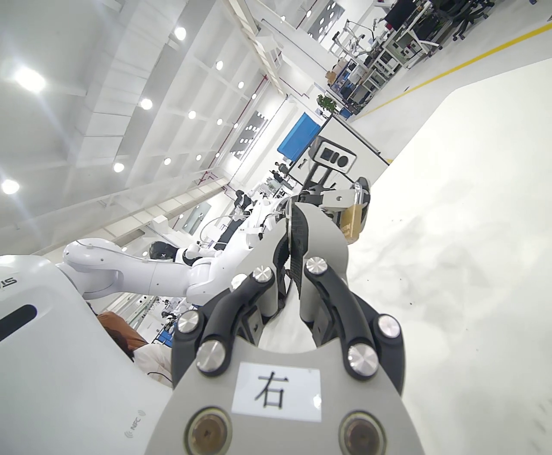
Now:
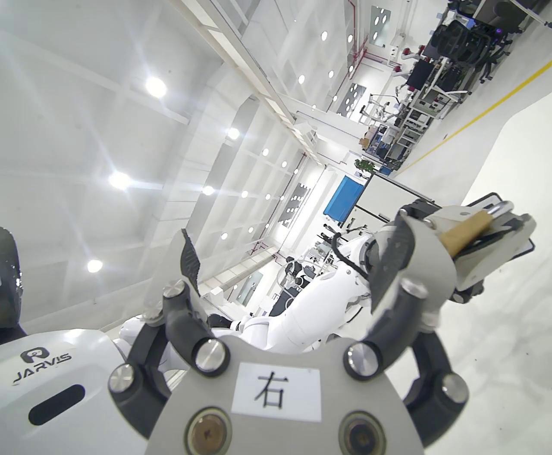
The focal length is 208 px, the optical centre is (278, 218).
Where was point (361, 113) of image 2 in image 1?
[334, 40]
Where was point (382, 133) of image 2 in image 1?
[350, 70]
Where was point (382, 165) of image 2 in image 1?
[344, 107]
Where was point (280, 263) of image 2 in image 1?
[230, 196]
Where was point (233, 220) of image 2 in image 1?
[179, 144]
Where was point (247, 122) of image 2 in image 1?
[198, 20]
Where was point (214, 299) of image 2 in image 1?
[158, 227]
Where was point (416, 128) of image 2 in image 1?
[384, 73]
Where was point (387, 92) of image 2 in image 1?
[364, 23]
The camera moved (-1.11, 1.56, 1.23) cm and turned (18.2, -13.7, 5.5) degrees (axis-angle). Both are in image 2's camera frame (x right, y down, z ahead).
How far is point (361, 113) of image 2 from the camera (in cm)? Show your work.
Same point in image 1: (334, 40)
Lens distortion: too large to triangulate
Depth by eye ≈ 613.1 cm
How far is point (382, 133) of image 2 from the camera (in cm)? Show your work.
Same point in image 1: (350, 70)
Lens distortion: small
With the camera's turn undone = (350, 70) rotated by (-18.2, 13.7, -5.5) degrees = (383, 137)
Disparity in y = 137 − 133 = 4 px, too small to triangulate
Depth by eye ≈ 553.0 cm
